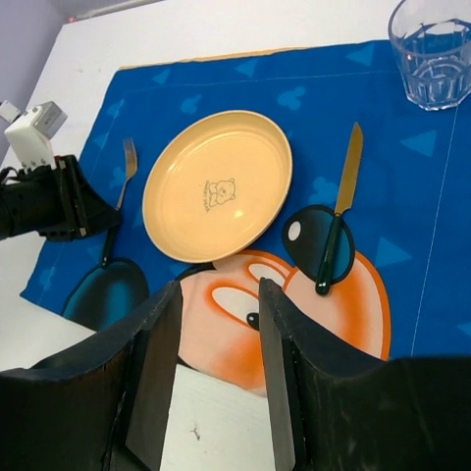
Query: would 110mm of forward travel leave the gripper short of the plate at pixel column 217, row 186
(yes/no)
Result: Yes
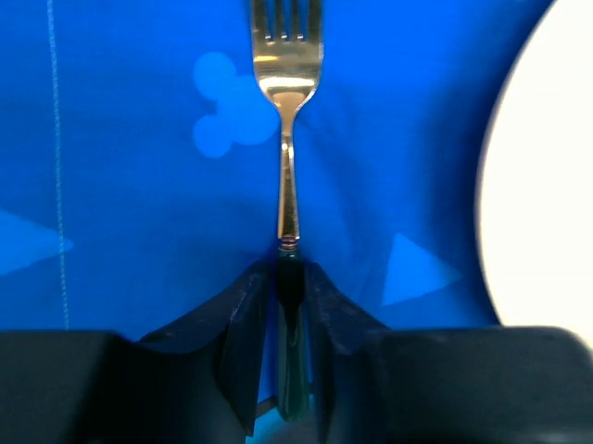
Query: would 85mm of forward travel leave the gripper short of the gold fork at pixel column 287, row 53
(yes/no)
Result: No
